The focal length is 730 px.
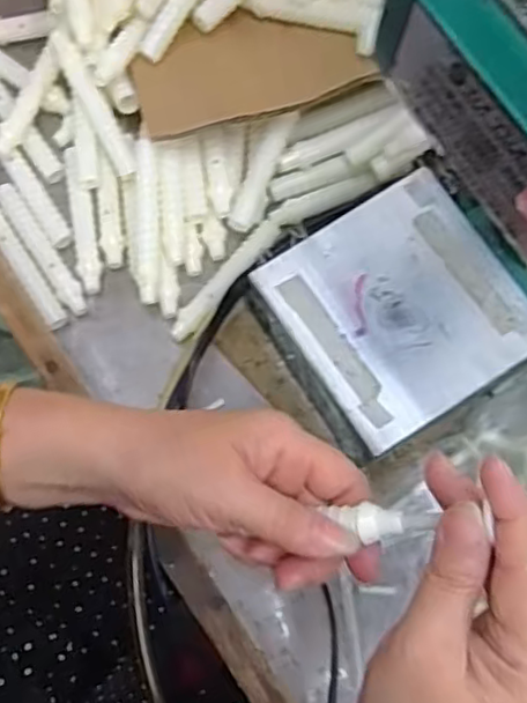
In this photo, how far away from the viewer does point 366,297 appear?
0.41 meters

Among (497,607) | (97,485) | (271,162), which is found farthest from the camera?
(271,162)

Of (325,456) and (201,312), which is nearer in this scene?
(325,456)

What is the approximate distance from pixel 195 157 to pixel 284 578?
257 millimetres

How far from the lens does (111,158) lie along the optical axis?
17.90 inches

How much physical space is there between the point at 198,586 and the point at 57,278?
0.20 m

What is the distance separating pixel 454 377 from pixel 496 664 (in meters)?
0.18

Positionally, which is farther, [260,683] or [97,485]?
[260,683]

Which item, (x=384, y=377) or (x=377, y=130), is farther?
(x=377, y=130)

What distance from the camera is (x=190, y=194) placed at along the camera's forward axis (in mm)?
442

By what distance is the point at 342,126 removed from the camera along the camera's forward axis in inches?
18.06

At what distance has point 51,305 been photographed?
43.2 centimetres

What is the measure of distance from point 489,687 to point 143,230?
0.30m

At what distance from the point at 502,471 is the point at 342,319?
15.7cm

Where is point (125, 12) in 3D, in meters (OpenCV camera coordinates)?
(-0.082, -0.197, 0.439)

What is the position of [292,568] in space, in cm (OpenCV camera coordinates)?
(1.2, 9.1, 30.1)

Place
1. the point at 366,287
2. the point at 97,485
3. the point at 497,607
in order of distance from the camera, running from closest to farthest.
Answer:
1. the point at 497,607
2. the point at 97,485
3. the point at 366,287

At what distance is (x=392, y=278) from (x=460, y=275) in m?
0.04

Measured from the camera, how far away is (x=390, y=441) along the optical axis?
0.39m

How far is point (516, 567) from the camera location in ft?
0.84

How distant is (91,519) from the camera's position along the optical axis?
0.49 meters

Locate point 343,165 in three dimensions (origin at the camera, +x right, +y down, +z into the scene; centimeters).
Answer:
(4.8, -11.2, 46.1)

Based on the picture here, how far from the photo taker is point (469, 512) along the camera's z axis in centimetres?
26.5
